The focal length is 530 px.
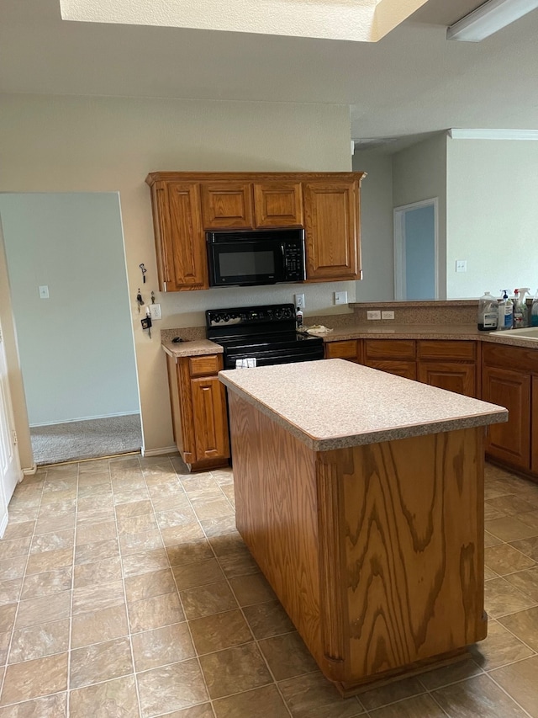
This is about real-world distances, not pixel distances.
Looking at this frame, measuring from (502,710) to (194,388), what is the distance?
242 centimetres

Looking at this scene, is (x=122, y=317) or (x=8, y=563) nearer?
(x=8, y=563)

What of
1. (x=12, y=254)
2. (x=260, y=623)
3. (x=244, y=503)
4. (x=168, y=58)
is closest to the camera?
(x=260, y=623)

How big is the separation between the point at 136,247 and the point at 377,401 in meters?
2.53

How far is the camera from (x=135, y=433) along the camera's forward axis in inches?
181

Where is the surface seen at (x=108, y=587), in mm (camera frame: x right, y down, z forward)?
(-695, 988, 2305)

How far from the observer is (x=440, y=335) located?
3564mm

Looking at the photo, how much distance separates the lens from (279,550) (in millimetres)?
2002

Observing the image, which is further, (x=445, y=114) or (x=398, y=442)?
(x=445, y=114)

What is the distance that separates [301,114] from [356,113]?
0.55 metres

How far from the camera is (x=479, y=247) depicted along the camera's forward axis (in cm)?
523

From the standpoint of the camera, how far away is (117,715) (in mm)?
1610

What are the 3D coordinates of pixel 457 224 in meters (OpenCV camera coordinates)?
(1.83, -1.30, 5.14)

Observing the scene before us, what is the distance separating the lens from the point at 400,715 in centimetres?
156

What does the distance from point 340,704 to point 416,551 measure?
511 mm

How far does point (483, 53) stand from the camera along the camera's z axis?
3.12m

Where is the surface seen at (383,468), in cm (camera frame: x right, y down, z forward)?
(34, 32, 158)

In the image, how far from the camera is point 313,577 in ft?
5.49

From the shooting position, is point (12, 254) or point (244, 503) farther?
point (12, 254)

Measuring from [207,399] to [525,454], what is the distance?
200cm

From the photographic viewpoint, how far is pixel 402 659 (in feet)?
5.44

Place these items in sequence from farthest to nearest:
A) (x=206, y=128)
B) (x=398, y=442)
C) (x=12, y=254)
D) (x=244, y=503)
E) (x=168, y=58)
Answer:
(x=12, y=254) → (x=206, y=128) → (x=168, y=58) → (x=244, y=503) → (x=398, y=442)

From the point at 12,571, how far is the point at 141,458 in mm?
1536
